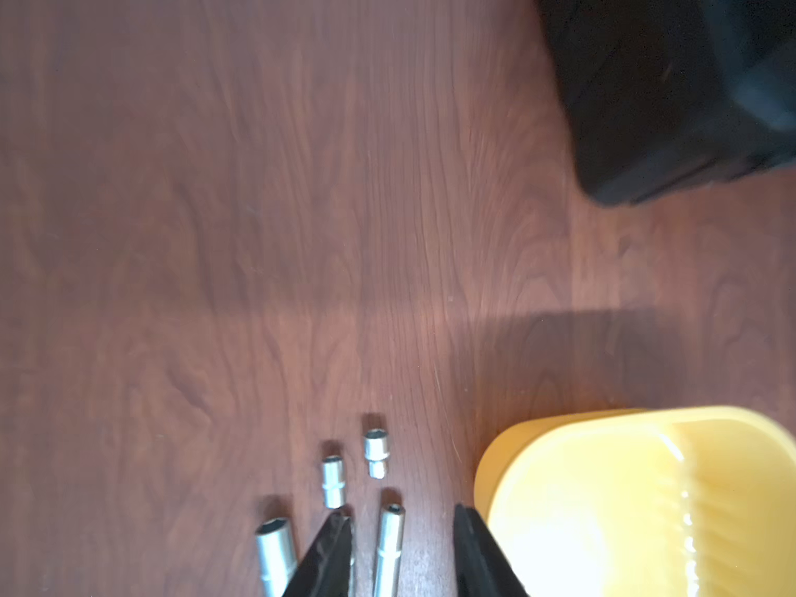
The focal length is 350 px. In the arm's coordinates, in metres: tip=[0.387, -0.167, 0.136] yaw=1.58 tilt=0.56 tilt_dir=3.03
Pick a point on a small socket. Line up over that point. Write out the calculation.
Small socket: at (377, 437)
Where the gripper would land: (393, 419)
Error right in the picture ~ -0.010 m
Error up in the picture ~ -0.008 m
Picture right, in the arm's axes = (cos(yaw), sin(yaw)) = (cos(1.58), sin(1.58)) = (-0.009, 1.000)
Picture up, in the arm's axes = (-sin(yaw), cos(yaw)) = (-1.000, -0.009)
Move = error right * picture right + error up * picture up = -0.010 * (-0.009, 1.000) + (-0.008) * (-1.000, -0.009) = (0.008, -0.010) m
New position = tip + move = (0.387, -0.167) + (0.008, -0.010) = (0.395, -0.177) m
Distance to move = sqrt(0.008**2 + (-0.010)**2) = 0.013 m
Lined up before the move (within 0.02 m)? 0.013 < 0.02, so yes
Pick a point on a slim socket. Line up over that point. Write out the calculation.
Slim socket: at (394, 515)
Where the gripper would land: (393, 419)
Error right in the picture ~ 0.001 m
Error up in the picture ~ -0.050 m
Picture right, in the arm's axes = (cos(yaw), sin(yaw)) = (cos(1.58), sin(1.58)) = (-0.009, 1.000)
Picture up, in the arm's axes = (-sin(yaw), cos(yaw)) = (-1.000, -0.009)
Move = error right * picture right + error up * picture up = 0.001 * (-0.009, 1.000) + (-0.050) * (-1.000, -0.009) = (0.050, 0.001) m
New position = tip + move = (0.387, -0.167) + (0.050, 0.001) = (0.437, -0.166) m
Distance to move = sqrt(0.050**2 + 0.001**2) = 0.050 m
Lined up before the move (within 0.02 m)? 0.050 >= 0.02, so no
